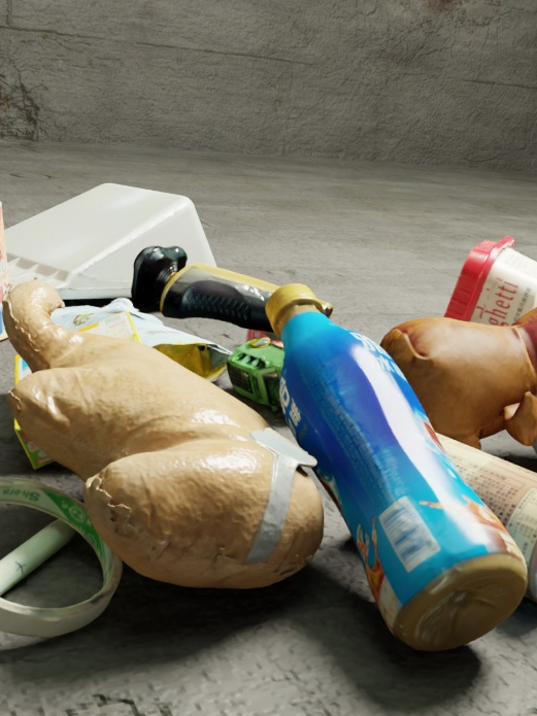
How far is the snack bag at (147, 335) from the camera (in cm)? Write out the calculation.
Edges: (57, 309), (224, 371)
Real span across the line of sight ≈ 14.6 cm
Span in pixels = √((224 - 57)² + (371 - 309)²) = 178 px
Focal length ≈ 950 px
Distance from the camera = focal length × real span / span in pixels = 950 × 14.6 / 178 = 77.9 cm
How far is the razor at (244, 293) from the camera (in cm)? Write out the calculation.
Edges: (133, 272), (331, 314)
Real span across the line of sight ≈ 16.7 cm
Span in pixels = √((331 - 133)² + (314 - 272)²) = 202 px
Distance from the camera = focal length × real span / span in pixels = 950 × 16.7 / 202 = 78.5 cm
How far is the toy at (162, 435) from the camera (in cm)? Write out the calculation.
Edges: (8, 338), (323, 527)
Real span across the line of sight ≈ 18.6 cm
Span in pixels = √((323 - 8)² + (527 - 338)²) = 367 px
Distance from the camera = focal length × real span / span in pixels = 950 × 18.6 / 367 = 48.1 cm
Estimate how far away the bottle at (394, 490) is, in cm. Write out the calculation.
Edges: (264, 303), (484, 634)
Real span across the line of sight ≈ 19.7 cm
Span in pixels = √((484 - 264)² + (634 - 303)²) = 397 px
Distance from the camera = focal length × real span / span in pixels = 950 × 19.7 / 397 = 47.1 cm
